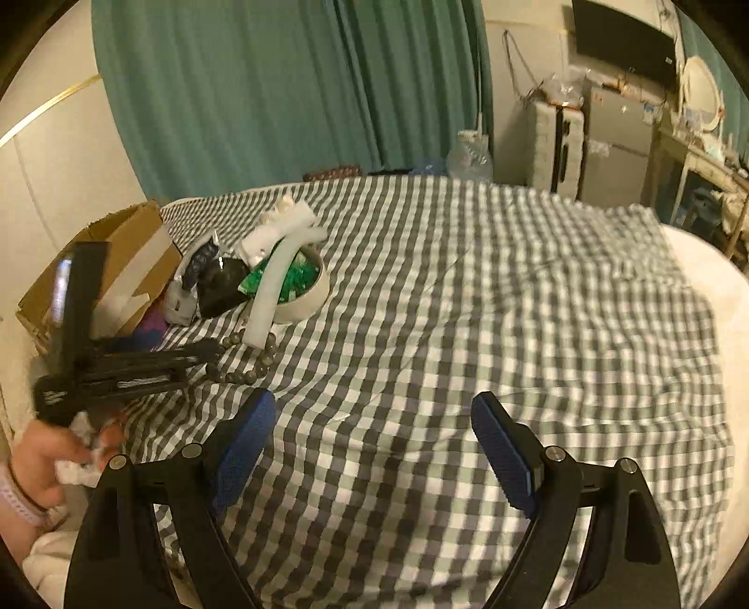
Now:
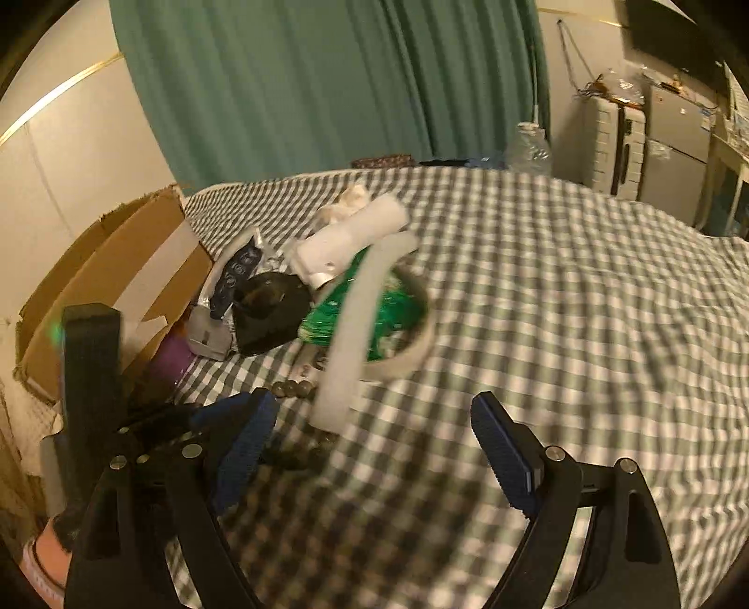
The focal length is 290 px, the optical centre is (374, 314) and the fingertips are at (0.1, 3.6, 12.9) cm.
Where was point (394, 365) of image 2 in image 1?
[298, 307]
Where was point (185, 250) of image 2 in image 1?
[163, 247]
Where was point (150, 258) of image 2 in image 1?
[138, 252]
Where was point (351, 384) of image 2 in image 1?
[267, 316]
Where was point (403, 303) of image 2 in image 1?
[307, 271]
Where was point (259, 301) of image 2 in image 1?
[215, 278]
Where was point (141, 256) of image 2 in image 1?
[131, 251]
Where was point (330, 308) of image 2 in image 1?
[259, 274]
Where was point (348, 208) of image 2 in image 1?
[279, 213]
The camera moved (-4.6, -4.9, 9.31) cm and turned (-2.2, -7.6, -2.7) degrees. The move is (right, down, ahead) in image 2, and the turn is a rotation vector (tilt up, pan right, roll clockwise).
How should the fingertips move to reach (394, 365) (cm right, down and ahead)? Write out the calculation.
In image 1: (298, 307)
Lens distortion: small
With the camera's turn undone = (298, 307) rotated by (2.2, 7.6, 2.7) degrees = (339, 294)
Shift in y = 294 - 365 = -71 px
Pixels from centre = 294 - 314 = -20 px
Depth = (focal length * move down - pixels from centre * move ahead) / shift = (290 * (-4.9) - (-20) * 9.31) / (-71) = (-1421 - (-186.2)) / (-71) = -1234.8 / (-71) = 17.4 cm
Right of the camera = (x - centre x) * depth / focal length = (394 - 374) * 17.4 / 290 = 1.2 cm
Down from the camera = (y - centre y) * depth / focal length = (365 - 314) * 17.4 / 290 = 3.1 cm
Offset = (right, down, depth) - fingertips = (1.2, 3.1, 17.4) - (0.1, 3.6, 12.9) = (1.1, -0.5, 4.5) cm
Between the fingers? no
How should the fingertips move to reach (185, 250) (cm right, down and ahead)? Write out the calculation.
In image 1: (163, 247)
Lens distortion: too large to triangulate
Depth ≈ 22.6 cm
Right of the camera ≈ -17.7 cm
Down from the camera ≈ -6.0 cm
Offset = (right, down, depth) - fingertips = (-17.7, -6.0, 22.6) - (0.1, 3.6, 12.9) = (-17.8, -9.6, 9.7) cm
Between the fingers? no
